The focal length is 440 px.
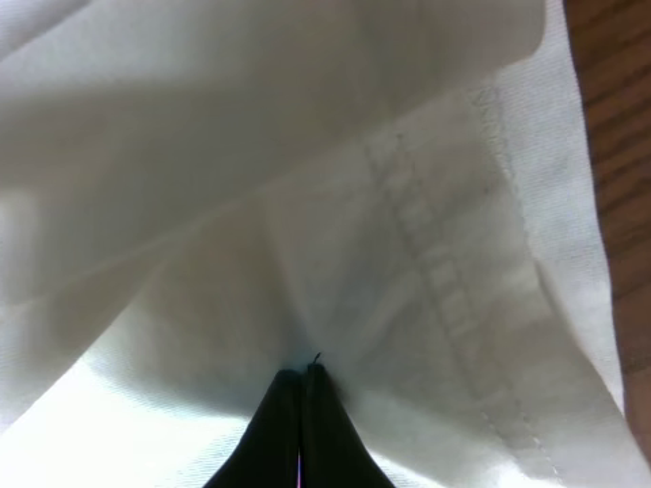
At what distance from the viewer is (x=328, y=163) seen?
0.268 feet

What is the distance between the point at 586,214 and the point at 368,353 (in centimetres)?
4.8

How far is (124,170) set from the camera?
0.082 metres

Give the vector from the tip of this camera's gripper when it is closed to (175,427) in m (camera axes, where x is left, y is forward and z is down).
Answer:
(0.028, 0.001, 0.006)

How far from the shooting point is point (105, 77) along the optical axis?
0.077 metres

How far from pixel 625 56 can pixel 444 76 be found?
0.097 feet

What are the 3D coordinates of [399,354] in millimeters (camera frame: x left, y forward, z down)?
(-15, 90, 22)

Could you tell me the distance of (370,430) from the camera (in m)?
0.096

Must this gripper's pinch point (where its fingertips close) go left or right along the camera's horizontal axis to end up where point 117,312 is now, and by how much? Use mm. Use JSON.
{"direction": "left", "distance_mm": 38}

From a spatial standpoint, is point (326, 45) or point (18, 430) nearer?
point (326, 45)

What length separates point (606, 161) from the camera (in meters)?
0.080

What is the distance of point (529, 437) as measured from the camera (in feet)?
0.307

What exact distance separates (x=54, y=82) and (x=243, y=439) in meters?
0.071

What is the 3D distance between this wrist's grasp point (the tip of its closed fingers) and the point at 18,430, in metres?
0.066

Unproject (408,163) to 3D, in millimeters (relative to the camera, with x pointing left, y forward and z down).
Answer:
(-15, 81, -15)

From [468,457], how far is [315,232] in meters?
0.060

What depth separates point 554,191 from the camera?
8.1 centimetres

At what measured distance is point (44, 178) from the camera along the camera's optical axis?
83 mm

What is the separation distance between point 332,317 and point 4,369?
72 millimetres

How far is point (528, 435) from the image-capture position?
9.4 centimetres

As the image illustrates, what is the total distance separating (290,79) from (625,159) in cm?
6.1

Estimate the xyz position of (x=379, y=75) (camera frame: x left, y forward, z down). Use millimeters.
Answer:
(-9, 77, -29)

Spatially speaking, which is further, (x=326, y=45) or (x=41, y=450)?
(x=41, y=450)
